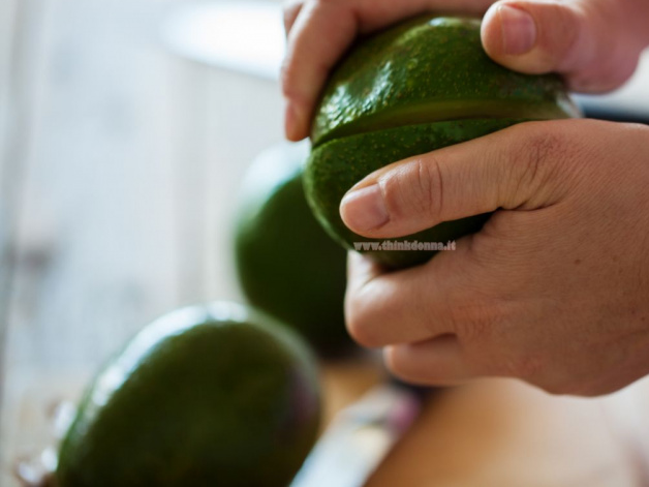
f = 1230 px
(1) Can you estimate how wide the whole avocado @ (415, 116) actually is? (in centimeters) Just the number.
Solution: 6.3
